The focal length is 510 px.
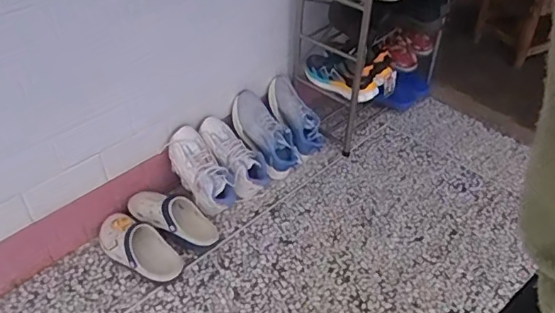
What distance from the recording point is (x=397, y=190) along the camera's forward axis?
6.782 ft

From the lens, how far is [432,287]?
1.619 m

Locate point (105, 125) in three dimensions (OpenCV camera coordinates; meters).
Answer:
(-0.551, -0.100, 1.641)

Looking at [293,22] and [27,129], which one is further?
[293,22]

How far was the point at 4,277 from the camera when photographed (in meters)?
1.600

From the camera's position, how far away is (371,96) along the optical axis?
2.159 metres

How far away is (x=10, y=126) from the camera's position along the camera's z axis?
1439mm

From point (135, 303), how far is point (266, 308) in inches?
15.41

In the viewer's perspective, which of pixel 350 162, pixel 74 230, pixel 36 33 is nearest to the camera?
pixel 36 33

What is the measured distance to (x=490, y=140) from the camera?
2640 mm

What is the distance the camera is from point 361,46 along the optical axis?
2.051 meters

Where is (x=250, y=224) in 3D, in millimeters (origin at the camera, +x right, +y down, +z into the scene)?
(-95, 241, 1816)

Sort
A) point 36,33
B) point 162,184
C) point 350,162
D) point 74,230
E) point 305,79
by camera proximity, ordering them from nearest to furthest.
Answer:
point 36,33 < point 74,230 < point 162,184 < point 350,162 < point 305,79

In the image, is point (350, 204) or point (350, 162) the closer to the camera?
point (350, 204)

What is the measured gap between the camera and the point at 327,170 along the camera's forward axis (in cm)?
214.5

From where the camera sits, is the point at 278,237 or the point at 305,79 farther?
the point at 305,79

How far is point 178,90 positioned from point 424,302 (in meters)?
1.073

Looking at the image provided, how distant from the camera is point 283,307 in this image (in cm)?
149.8

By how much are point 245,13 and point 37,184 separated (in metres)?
1.059

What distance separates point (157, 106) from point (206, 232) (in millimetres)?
463

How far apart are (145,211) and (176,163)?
207 millimetres

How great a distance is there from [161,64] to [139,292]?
74.6 centimetres

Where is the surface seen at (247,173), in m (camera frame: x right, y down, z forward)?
(-0.107, 0.060, 1.805)
